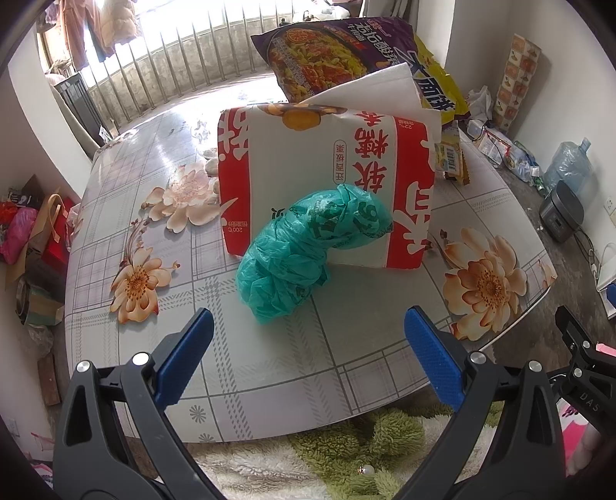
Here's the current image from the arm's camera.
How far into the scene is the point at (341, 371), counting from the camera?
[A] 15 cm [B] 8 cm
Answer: A
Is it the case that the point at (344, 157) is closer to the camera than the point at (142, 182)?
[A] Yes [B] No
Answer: A
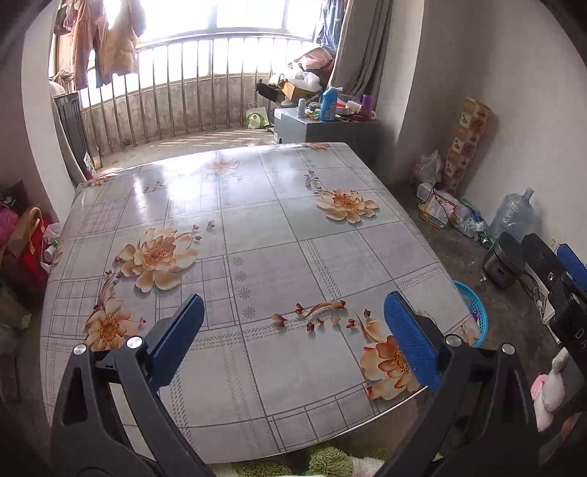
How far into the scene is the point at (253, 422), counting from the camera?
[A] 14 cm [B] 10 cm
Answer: A
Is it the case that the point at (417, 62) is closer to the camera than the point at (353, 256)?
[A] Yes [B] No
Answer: B
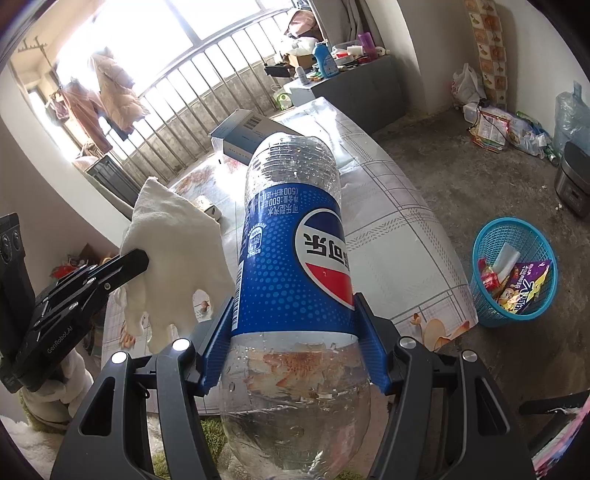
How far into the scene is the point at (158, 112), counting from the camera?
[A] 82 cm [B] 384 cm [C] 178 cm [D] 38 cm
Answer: C
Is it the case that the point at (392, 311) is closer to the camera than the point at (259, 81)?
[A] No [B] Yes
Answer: B
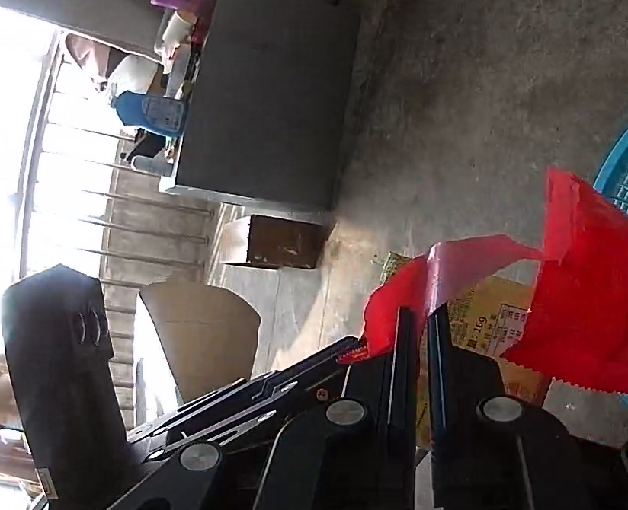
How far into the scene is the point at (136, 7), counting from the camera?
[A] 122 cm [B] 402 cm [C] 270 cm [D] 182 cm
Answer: A
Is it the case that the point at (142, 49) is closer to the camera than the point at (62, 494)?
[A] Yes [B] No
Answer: B
